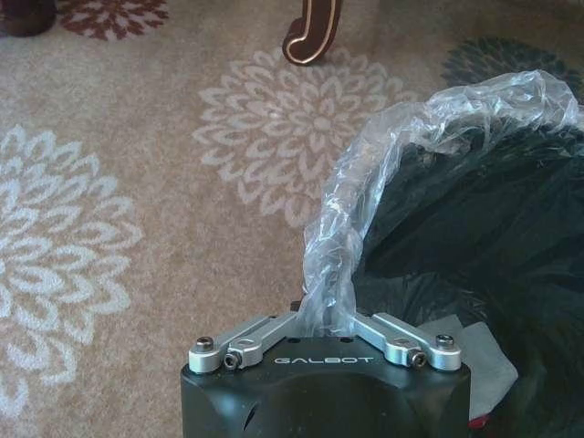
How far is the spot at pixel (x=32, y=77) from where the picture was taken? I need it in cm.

63.3

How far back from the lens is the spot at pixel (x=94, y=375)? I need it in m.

0.437

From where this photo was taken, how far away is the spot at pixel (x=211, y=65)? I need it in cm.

70.4

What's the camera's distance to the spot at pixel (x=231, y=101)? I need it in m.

0.667

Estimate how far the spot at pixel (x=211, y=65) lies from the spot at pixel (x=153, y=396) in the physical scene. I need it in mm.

587

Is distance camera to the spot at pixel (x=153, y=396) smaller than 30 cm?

No

